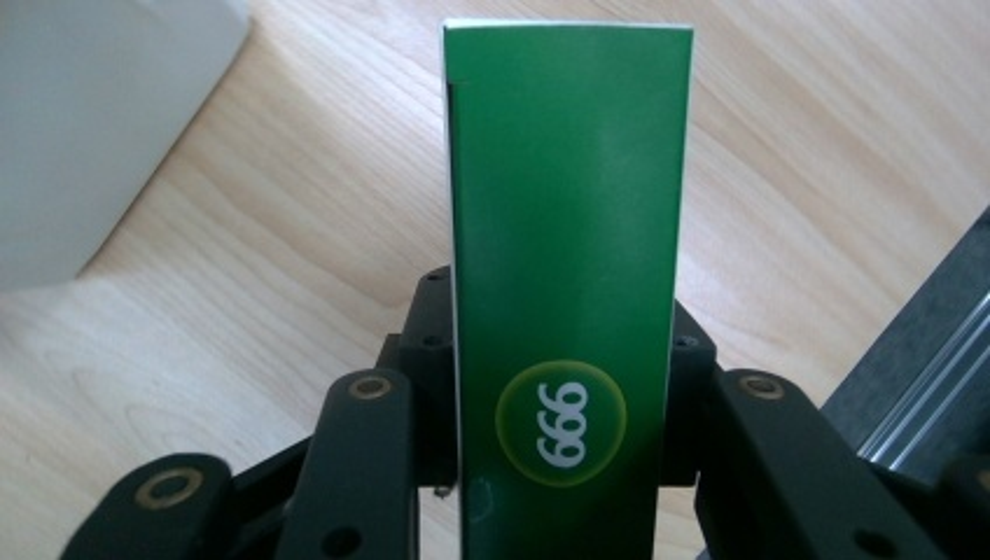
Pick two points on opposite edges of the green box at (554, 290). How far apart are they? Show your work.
True size ≈ 2.9 cm
Edge pixels: (456, 290), (671, 290)
Size in pixels = 671 - 456 = 215 px
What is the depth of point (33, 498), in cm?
24.3
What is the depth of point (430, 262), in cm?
24.4
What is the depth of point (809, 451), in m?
0.060
